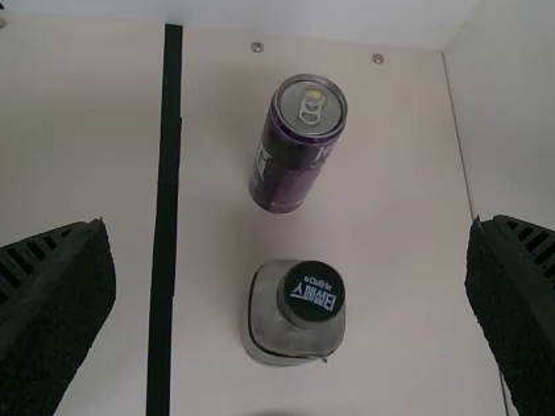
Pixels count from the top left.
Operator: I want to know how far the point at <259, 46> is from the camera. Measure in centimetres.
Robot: Somewhere near 57.0 cm.
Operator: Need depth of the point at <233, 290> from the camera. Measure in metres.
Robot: 0.470 m from the camera.
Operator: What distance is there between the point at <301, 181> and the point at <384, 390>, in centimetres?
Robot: Around 20.2 cm, point to point.
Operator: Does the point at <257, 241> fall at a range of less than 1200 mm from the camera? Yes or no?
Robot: Yes.
